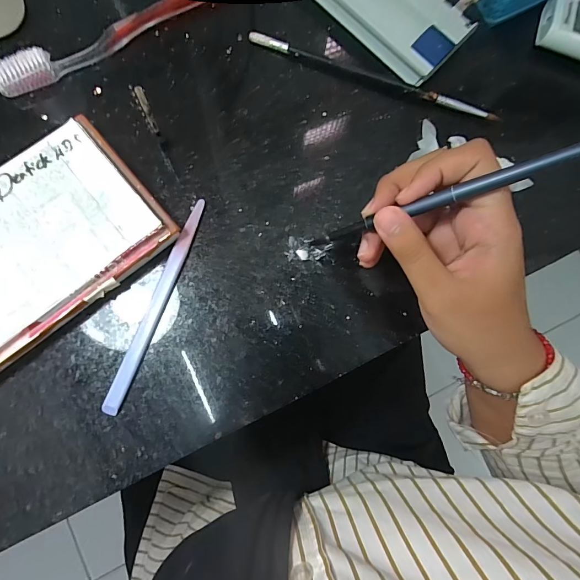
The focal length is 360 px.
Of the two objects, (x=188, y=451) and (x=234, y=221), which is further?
(x=234, y=221)

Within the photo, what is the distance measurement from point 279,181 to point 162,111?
93 mm

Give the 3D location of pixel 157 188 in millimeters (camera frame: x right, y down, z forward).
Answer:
(-87, -66, 237)

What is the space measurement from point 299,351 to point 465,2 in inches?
10.64

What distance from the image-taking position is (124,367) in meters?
0.214

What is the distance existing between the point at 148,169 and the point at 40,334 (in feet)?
0.394

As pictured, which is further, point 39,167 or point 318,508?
point 318,508

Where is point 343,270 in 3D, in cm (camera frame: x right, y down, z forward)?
(3.6, -1.3, 23.8)

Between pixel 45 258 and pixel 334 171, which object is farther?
pixel 334 171

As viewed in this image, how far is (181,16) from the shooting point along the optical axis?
255mm

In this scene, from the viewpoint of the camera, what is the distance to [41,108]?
0.238 metres

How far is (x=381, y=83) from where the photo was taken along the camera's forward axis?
260mm

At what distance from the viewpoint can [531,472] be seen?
0.254 m

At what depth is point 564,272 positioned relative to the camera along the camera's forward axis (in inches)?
44.33

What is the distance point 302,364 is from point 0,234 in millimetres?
188

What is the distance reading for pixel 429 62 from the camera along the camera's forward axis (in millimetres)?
244

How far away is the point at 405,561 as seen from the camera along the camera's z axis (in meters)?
0.183

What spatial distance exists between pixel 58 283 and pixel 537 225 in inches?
12.24

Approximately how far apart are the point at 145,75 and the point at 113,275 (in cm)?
14.3

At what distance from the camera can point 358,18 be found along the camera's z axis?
0.846 ft

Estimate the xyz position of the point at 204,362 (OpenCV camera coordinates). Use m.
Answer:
(-0.052, 0.045, 0.221)
